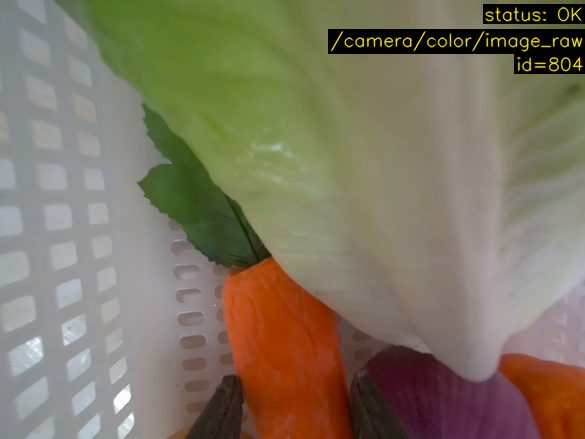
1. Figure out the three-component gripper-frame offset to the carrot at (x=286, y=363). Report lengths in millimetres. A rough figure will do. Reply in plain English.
To get to the carrot at (x=286, y=363): 1 mm left, 20 mm up and 5 mm back.
